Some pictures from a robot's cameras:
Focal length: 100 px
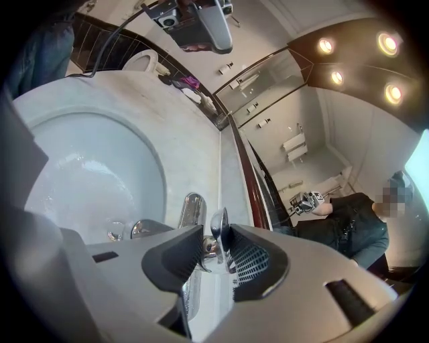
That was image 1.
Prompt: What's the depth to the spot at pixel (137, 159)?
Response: about 176 millimetres

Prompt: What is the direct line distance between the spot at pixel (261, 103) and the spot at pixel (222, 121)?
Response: about 721 millimetres

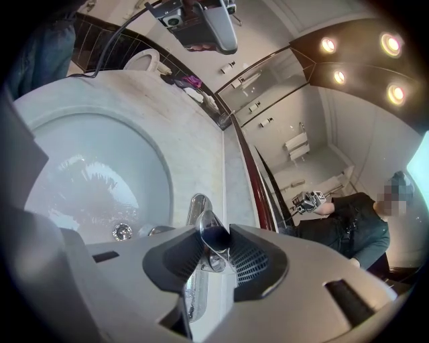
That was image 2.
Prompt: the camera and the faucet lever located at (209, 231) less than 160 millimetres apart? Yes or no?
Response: yes

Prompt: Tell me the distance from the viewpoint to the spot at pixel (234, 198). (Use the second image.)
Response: about 301 millimetres

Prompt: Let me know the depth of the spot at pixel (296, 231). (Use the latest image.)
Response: about 531 millimetres

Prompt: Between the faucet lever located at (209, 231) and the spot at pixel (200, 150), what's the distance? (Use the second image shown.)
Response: about 301 millimetres

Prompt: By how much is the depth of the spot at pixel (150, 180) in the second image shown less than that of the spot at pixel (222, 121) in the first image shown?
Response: 571 millimetres

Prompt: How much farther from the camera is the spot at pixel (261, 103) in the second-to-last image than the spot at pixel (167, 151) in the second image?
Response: 787 millimetres

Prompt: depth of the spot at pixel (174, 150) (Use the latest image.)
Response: about 258 millimetres

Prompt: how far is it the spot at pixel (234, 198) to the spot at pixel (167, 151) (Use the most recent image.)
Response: about 231 millimetres

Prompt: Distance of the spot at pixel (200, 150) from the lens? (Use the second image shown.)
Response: about 359 millimetres

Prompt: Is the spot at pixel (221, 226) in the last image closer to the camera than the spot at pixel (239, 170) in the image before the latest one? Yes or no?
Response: yes

